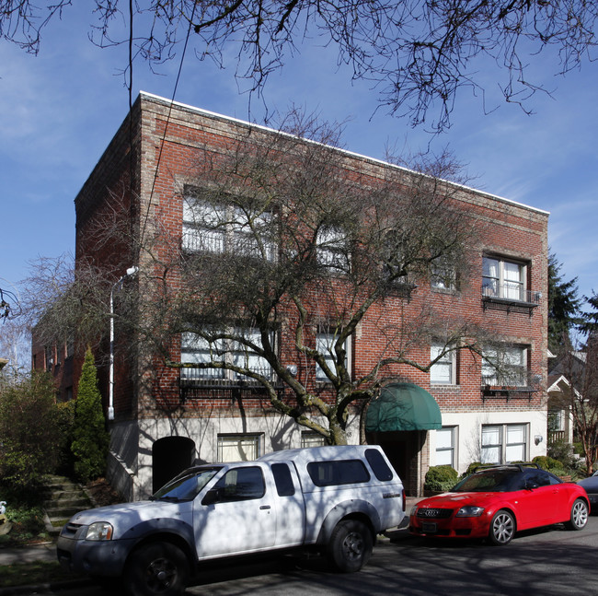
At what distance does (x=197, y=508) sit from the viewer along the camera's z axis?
366 inches

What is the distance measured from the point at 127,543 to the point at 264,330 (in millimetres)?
5441

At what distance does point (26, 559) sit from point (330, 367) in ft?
30.9

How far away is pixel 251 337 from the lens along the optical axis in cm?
1669

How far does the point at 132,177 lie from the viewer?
53.4 feet

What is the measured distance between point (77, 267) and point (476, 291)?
1243cm

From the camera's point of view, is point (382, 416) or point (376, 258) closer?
point (376, 258)

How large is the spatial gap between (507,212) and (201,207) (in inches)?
514

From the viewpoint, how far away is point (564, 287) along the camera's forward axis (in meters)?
48.4

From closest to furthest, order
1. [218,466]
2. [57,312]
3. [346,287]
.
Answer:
[218,466] → [57,312] → [346,287]

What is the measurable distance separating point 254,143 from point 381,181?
5557 millimetres

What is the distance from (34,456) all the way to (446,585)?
32.1 feet

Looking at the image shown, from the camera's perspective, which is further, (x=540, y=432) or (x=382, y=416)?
(x=540, y=432)

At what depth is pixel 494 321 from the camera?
22250 mm

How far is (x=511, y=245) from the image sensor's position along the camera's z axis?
77.6 feet

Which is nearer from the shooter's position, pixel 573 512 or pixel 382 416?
pixel 573 512

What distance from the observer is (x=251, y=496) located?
9.88 m

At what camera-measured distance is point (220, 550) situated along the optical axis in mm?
9289

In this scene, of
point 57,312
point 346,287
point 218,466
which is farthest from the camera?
point 346,287

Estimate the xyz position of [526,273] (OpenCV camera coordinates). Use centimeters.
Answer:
(817, -89, 2448)

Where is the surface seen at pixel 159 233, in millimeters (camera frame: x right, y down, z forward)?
(-2995, -1384, 14656)

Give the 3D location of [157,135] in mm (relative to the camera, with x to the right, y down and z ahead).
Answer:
(-3361, -3854, 16234)

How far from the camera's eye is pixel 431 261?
14.4m
